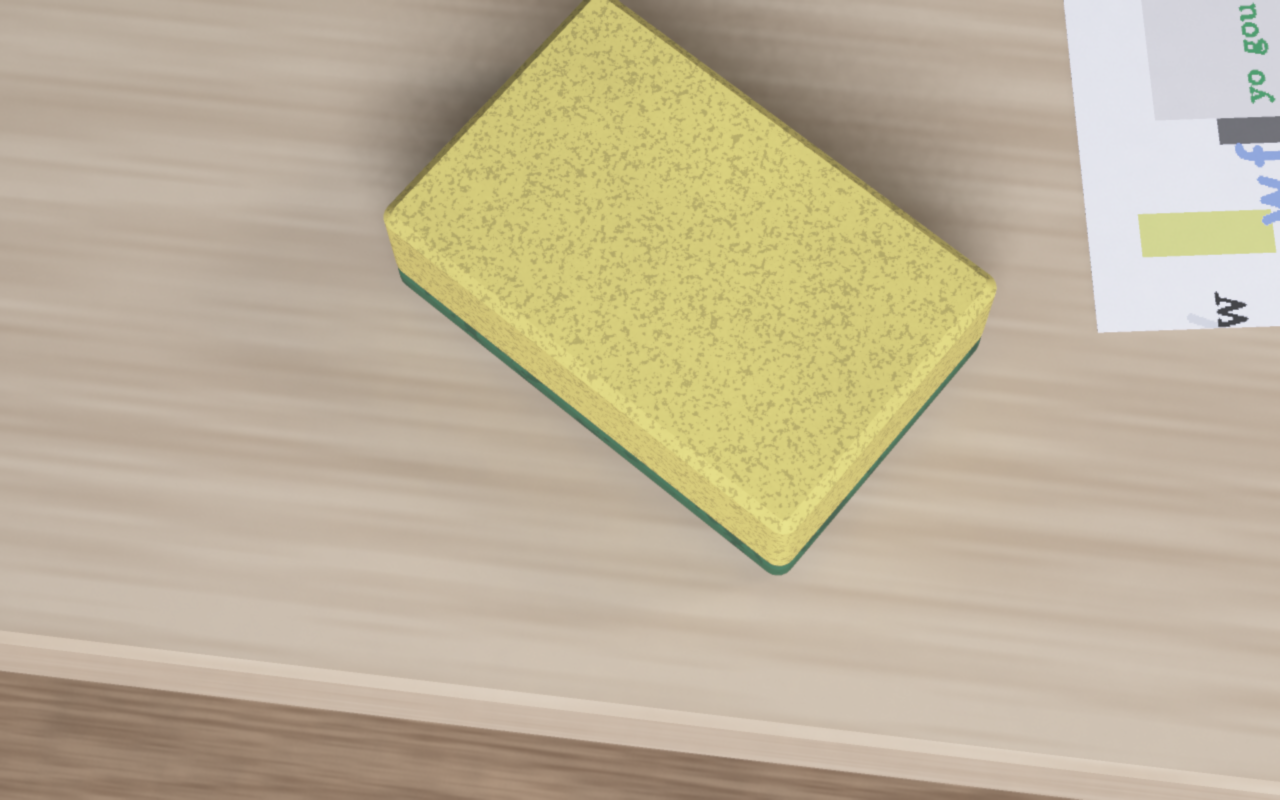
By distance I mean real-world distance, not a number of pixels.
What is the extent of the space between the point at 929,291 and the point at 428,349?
0.099 metres

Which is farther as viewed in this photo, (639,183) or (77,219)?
(77,219)

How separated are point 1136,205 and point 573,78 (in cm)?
11.5

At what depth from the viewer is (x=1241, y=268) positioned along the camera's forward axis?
0.467 meters

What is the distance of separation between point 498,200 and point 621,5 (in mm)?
47

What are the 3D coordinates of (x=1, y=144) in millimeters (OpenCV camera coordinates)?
(-128, -51, 481)

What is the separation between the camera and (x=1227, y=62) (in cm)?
48.2

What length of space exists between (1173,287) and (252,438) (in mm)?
181

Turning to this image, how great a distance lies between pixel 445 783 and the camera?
1.319m

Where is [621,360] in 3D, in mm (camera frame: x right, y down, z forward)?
(-3, -7, 431)

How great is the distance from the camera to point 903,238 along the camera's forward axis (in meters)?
0.438

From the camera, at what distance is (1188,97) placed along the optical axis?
480 millimetres

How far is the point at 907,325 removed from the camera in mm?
432

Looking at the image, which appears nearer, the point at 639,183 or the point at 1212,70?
the point at 639,183

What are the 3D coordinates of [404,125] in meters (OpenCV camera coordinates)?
(-0.047, -0.055, 0.481)

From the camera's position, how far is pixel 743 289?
1.426ft

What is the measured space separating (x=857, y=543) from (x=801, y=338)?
1.73 inches

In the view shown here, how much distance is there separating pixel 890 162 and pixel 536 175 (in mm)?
77

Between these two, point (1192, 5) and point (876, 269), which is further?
point (1192, 5)

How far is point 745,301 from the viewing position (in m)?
0.434

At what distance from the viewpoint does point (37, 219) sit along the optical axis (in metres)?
0.475
